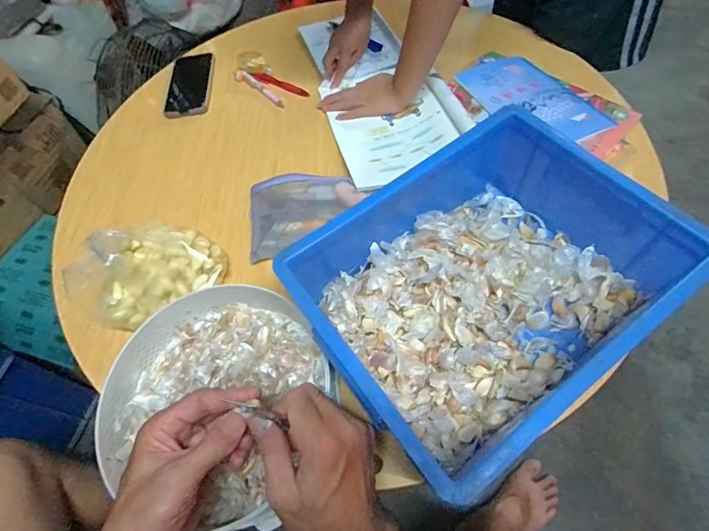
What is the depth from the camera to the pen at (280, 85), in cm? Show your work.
Edges: (250, 73), (309, 95)
True size across the line of sight ~ 11.0 cm
Size in pixels = sqrt((309 - 250)**2 + (95 - 73)**2) = 63 px
Focal length ~ 410 px
Depth = focal length * true size / size in pixels = 410 * 11.0 / 63 = 71.6 cm
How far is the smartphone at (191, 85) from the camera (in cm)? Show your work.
Edges: (193, 55), (184, 116)
True size across the line of sight ~ 11.2 cm
Size in pixels = sqrt((193 - 184)**2 + (116 - 55)**2) = 62 px
Depth = focal length * true size / size in pixels = 410 * 11.2 / 62 = 74.1 cm
